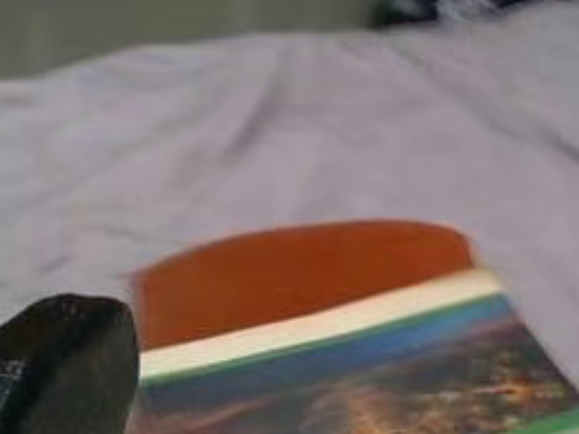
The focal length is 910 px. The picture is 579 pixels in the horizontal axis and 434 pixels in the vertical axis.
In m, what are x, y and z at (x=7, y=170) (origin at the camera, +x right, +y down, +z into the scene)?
(-0.264, -0.043, 0.867)

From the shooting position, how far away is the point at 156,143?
89.0cm

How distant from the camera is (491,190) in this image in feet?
2.648

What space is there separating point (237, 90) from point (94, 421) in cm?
90.9

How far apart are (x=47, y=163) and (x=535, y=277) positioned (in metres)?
0.468

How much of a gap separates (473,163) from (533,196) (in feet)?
0.258

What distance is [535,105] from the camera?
94.0cm

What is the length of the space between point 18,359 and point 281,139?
82.4 centimetres

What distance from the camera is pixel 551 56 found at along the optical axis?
3.444ft

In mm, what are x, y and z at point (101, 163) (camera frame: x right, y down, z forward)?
(-177, -49, 868)

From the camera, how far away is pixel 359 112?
0.947 metres

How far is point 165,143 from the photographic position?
890 millimetres

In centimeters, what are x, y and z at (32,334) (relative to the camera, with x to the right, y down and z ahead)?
(-2.5, 1.1, 8.8)

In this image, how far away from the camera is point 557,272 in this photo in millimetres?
691

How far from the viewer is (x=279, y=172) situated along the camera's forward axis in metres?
0.848

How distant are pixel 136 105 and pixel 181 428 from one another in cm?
61.6

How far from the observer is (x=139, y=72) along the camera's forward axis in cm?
102.7

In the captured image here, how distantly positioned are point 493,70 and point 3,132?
0.535 metres
